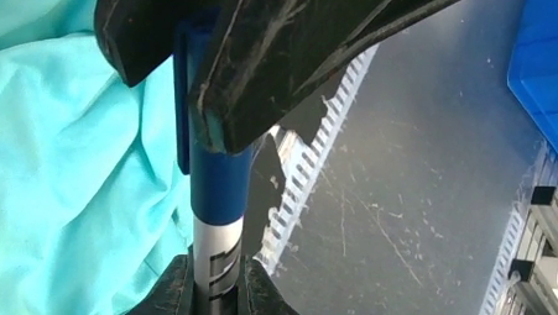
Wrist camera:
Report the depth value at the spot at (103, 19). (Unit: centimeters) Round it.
Approximately 7 cm.

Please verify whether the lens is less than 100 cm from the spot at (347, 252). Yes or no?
Yes

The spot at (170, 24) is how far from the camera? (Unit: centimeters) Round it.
8 cm, roughly.

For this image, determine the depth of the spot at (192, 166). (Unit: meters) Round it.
0.10 m.

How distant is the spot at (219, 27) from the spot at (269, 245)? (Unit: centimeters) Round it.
They're about 34 cm apart.

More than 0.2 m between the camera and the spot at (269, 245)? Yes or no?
Yes

